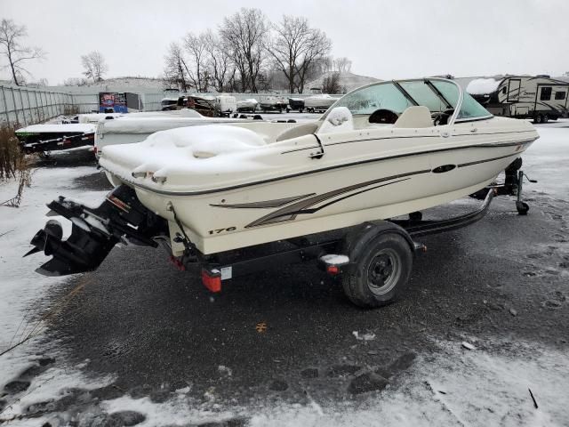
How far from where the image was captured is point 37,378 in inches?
104

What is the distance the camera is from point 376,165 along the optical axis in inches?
128

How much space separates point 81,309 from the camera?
360cm

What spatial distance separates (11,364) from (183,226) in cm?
143

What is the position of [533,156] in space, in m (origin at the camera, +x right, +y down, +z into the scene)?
(6.61, -1.52, 11.13)

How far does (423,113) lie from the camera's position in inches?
157

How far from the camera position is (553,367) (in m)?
2.68

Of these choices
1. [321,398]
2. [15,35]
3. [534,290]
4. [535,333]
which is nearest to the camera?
[321,398]

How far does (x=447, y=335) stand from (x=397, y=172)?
4.28ft

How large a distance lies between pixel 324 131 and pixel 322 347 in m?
2.14

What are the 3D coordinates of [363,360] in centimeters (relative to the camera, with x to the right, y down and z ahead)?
(52, 98, 279)

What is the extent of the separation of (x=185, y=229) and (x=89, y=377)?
3.69 ft

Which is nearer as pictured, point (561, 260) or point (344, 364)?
point (344, 364)

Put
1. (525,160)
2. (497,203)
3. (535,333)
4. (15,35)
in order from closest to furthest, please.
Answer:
(535,333)
(497,203)
(525,160)
(15,35)

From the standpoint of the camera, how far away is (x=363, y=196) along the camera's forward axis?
3.30 metres

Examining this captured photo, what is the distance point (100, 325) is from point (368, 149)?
2.51 meters

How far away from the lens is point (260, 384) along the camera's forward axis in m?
2.57

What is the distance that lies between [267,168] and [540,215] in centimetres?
505

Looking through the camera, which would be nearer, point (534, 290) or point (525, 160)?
point (534, 290)

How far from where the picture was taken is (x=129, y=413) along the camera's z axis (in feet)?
7.64

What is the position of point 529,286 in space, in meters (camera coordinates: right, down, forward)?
(2.25, 0.67, 3.87)

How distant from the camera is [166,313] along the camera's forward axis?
11.5ft

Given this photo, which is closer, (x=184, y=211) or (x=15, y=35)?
(x=184, y=211)
